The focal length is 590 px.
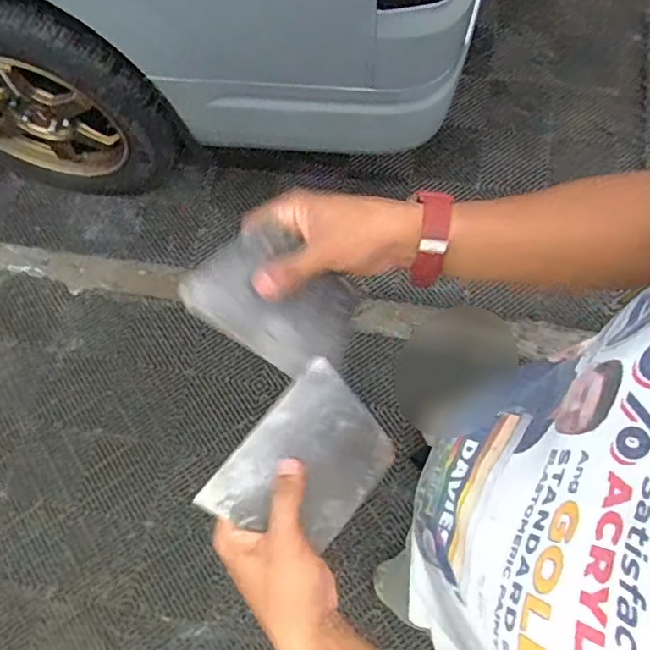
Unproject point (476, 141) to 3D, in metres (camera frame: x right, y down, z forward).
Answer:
(0.463, -0.562, 1.815)

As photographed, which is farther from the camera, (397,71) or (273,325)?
(397,71)

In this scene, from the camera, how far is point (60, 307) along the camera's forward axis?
5.558 ft

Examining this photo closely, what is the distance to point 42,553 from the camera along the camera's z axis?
147.7 centimetres

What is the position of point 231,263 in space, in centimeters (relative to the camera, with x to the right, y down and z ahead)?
(-7.5, -4.9, 47.4)

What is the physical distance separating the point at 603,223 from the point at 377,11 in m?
0.724

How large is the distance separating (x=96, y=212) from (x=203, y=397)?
0.645 m

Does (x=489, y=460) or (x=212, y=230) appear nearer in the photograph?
(x=489, y=460)

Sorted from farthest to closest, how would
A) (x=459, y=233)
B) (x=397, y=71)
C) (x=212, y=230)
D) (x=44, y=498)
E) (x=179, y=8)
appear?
1. (x=212, y=230)
2. (x=44, y=498)
3. (x=397, y=71)
4. (x=179, y=8)
5. (x=459, y=233)

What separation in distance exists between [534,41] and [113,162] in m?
1.426

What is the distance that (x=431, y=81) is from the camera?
1.208 meters

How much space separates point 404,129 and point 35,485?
1.285 metres

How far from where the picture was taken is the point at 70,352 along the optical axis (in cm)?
165.1

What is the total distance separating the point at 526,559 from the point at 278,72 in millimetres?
1054

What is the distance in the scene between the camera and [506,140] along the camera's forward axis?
5.992 feet

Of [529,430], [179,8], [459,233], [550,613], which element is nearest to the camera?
[550,613]

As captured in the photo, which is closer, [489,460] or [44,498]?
[489,460]

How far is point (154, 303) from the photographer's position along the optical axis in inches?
66.54

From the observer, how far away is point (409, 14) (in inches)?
40.07

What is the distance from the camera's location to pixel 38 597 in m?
1.438

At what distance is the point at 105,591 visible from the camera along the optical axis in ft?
4.749

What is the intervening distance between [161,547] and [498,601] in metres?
1.318

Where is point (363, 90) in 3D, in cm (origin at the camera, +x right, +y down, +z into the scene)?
(7.8, -47.6, 119.8)
